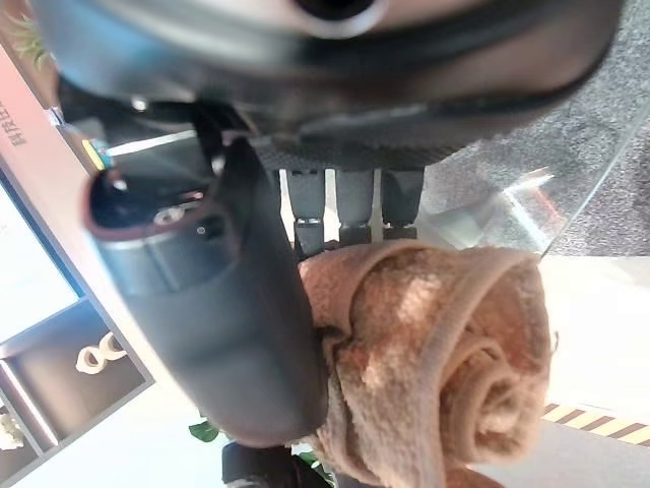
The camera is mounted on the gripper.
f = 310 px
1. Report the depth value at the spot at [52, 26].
4.2 centimeters
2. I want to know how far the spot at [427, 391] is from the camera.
8.8 centimeters
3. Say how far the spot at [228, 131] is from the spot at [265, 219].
1.9 centimeters
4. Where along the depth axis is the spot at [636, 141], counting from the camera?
44.3 centimeters
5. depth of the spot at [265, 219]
6.9 centimeters
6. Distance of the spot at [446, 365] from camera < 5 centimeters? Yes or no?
no
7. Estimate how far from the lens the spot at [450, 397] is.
9.2 centimeters
